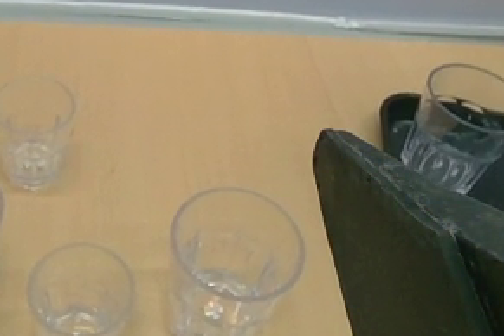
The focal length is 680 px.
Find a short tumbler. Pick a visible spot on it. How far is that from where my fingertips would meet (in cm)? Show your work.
Where the fingertips would meet: at (130, 143), depth ≈ 14.9 cm
Short tumbler: at (239, 250), depth ≈ 46.3 cm
Forward = object depth − fingertip depth = 46.3 − 14.9 = 31.4 cm
Right of the fingertips ≈ 6.2 cm
Down from the fingertips ≈ 10.7 cm
Total distance = √(forward² + right² + down²) = √(31.4² + 6.2² + 10.7²) = 33.7 cm
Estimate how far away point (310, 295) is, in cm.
49.6
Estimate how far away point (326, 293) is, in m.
0.50
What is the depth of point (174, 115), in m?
0.62
